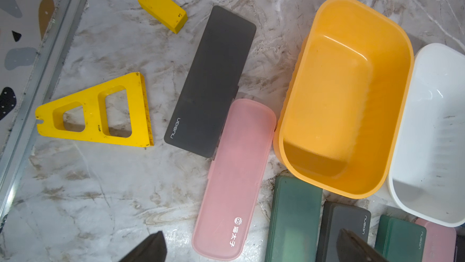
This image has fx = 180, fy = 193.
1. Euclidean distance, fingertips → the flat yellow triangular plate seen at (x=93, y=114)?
~25.7 cm
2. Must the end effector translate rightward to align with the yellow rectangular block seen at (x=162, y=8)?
no
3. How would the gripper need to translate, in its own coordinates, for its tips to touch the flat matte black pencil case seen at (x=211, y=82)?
left 5.6 cm; up 4.2 cm; forward 19.3 cm
